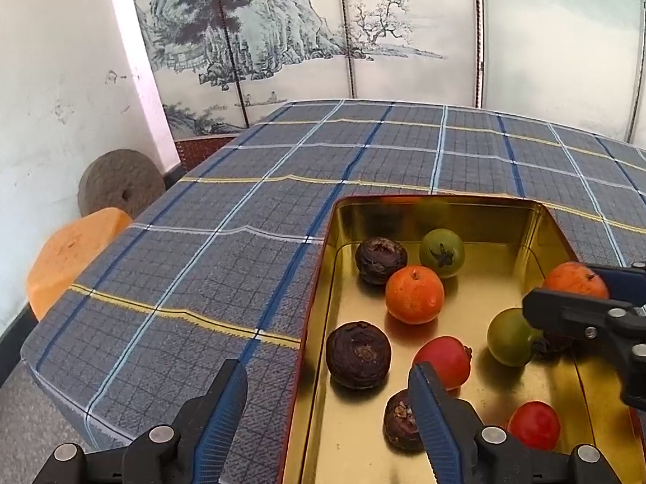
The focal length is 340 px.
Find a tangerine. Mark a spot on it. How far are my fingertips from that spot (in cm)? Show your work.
Where the fingertips would meet: pixel (325, 366), depth ≈ 13.1 cm
Tangerine: pixel (415, 293), depth ≈ 21.3 cm
Ahead = object depth − fingertip depth = 21.3 − 13.1 = 8.2 cm
Right of the fingertips ≈ 5.7 cm
Down from the fingertips ≈ -2.4 cm
Straight-line distance = √(ahead² + right² + down²) = √(8.2² + 5.7² + (-2.4)²) = 10.3 cm
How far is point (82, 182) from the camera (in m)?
1.19
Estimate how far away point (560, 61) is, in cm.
62.3
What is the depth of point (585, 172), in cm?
36.6
